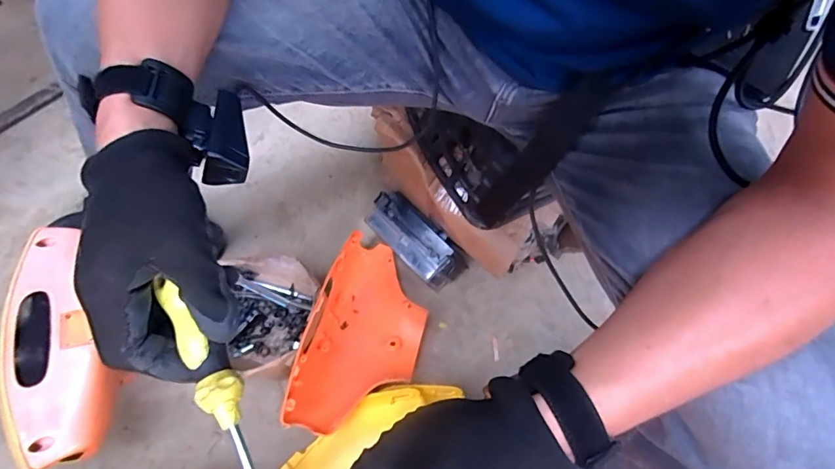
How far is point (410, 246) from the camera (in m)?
0.75
